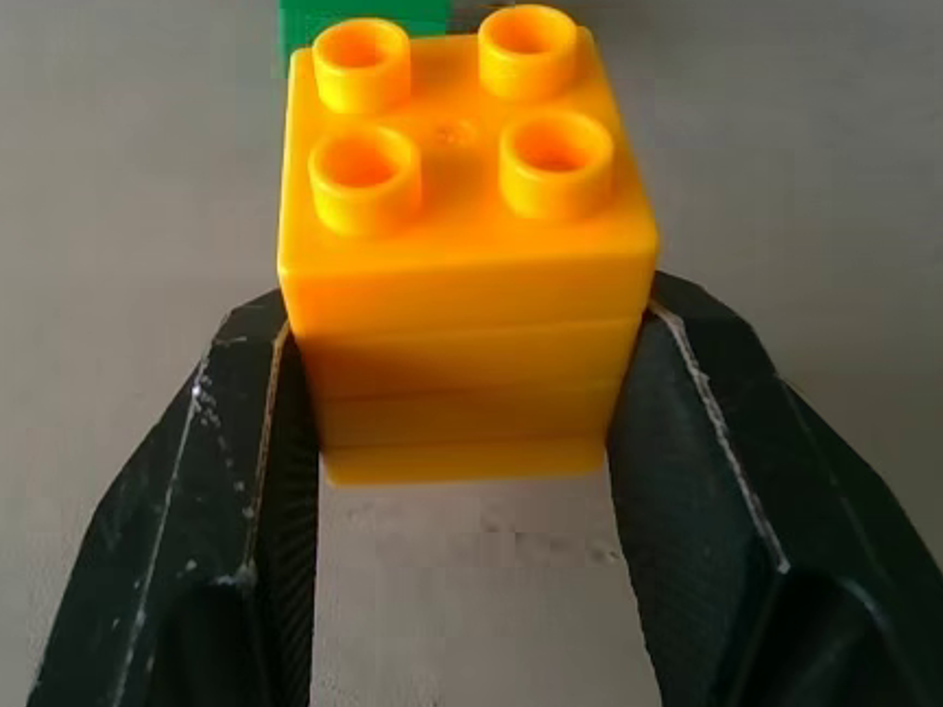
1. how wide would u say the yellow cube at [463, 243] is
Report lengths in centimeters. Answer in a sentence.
Edge to edge, the yellow cube at [463, 243] spans 3.2 cm.
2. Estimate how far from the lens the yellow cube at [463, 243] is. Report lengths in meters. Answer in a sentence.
The yellow cube at [463, 243] sits 0.074 m from the camera.
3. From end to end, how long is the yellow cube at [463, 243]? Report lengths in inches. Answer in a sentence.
The longest visible dimension of the yellow cube at [463, 243] is 1.8 in.
